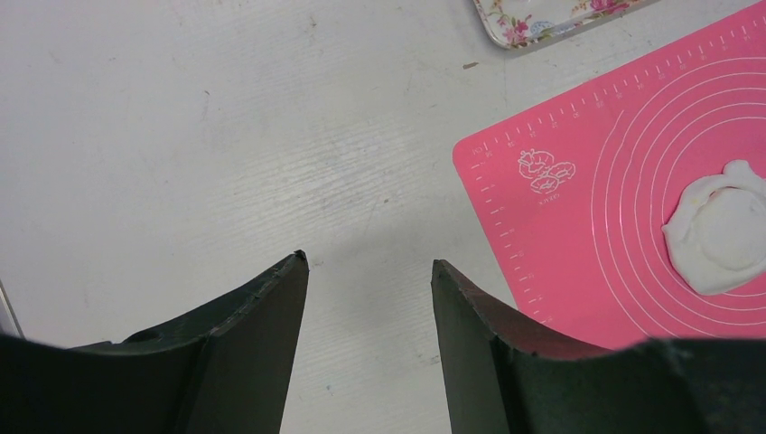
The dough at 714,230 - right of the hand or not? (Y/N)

Y

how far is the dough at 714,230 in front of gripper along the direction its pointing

4.4 in

